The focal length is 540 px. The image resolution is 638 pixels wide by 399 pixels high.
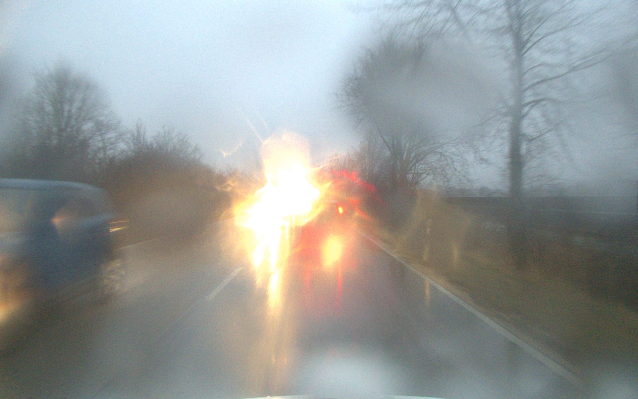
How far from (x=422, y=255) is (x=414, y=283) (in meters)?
0.71

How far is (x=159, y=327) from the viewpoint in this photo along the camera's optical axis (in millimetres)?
6256

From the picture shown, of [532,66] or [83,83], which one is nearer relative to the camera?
[532,66]

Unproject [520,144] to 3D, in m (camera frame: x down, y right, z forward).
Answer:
(-1.26, 4.97, 13.59)

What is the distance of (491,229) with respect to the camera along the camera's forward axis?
2153 cm

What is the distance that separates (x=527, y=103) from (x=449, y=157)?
14.2 m

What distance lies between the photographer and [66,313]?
5983mm

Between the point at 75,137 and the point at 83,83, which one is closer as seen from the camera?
the point at 75,137

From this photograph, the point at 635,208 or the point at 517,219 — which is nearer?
the point at 635,208

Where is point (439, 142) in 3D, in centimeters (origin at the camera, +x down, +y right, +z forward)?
(-301, 675, 3133)

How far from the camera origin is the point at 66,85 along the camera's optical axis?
27131 mm

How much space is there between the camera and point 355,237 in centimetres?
1846

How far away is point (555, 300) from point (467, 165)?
18555mm

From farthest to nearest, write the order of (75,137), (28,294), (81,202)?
(75,137)
(81,202)
(28,294)

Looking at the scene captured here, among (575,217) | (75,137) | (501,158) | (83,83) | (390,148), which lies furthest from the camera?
(390,148)

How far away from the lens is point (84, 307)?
21.9 feet

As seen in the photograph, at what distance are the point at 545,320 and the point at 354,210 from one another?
38.2 feet

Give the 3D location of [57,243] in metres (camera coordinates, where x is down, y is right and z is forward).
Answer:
(0.50, -2.94, 5.91)

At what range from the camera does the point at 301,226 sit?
60.3 feet

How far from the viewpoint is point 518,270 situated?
509 inches

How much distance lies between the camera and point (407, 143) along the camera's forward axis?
30522 millimetres

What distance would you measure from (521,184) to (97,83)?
2331 centimetres

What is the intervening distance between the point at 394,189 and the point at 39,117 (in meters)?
21.7
